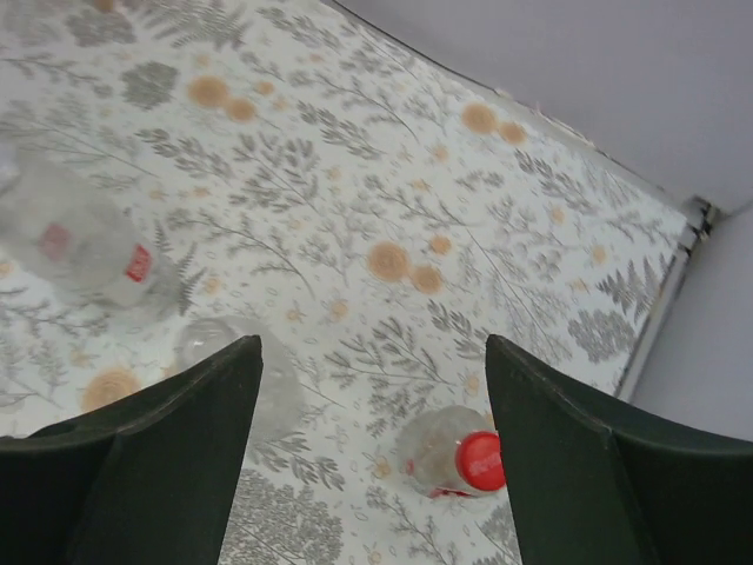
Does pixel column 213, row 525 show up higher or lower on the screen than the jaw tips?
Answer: In the photo, pixel column 213, row 525 appears lower than the jaw tips.
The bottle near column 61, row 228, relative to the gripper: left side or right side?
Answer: I'm going with left.
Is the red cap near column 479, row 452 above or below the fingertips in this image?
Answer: In the image, the red cap near column 479, row 452 is below the fingertips.
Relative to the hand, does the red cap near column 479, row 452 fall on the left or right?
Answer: Right, that's it.
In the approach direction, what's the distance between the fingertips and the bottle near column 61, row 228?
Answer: About 10.2 centimeters along the axis.
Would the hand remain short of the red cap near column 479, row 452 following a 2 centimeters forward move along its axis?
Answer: No
